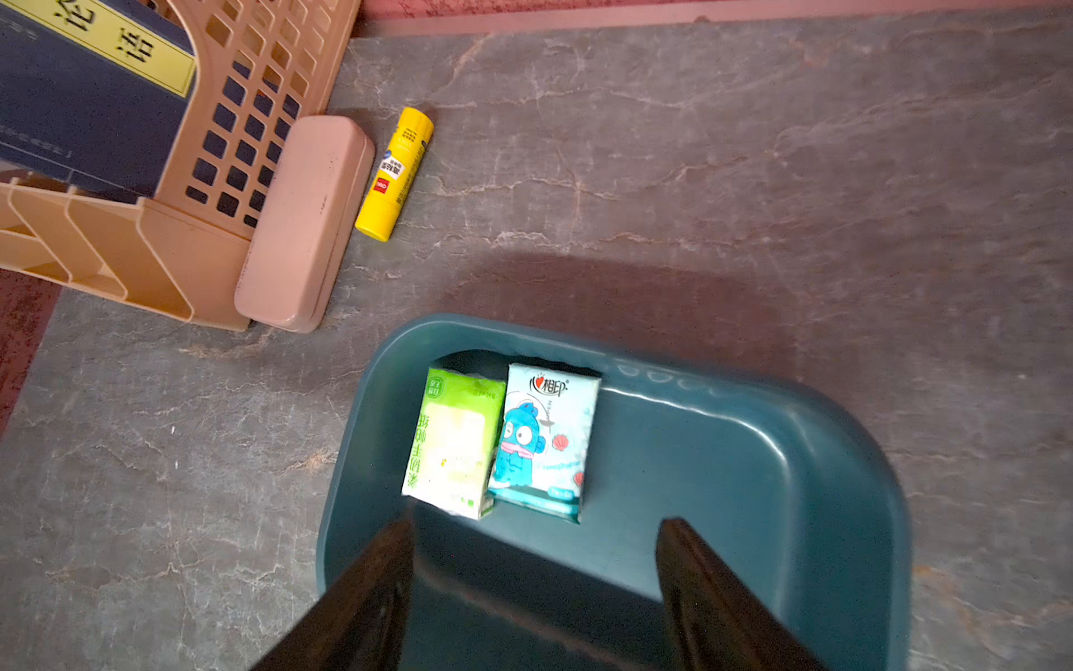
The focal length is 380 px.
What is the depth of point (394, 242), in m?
0.300
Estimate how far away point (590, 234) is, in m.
0.256
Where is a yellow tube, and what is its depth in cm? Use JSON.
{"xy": [394, 173], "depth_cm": 28.4}
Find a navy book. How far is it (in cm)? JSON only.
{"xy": [87, 99], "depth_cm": 26.2}
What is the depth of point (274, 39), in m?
0.298
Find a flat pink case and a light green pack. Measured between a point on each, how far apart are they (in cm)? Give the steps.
Flat pink case: pixel (302, 221), depth ≈ 29.0 cm
Light green pack: pixel (455, 442), depth ≈ 21.7 cm
Gap in the image plane ≈ 19.1 cm
Depth gap = 29.0 - 21.7 = 7.3 cm
Distance = sqrt(gap in the image plane^2 + depth gap^2) = sqrt(19.1^2 + 7.3^2) = 20.4 cm
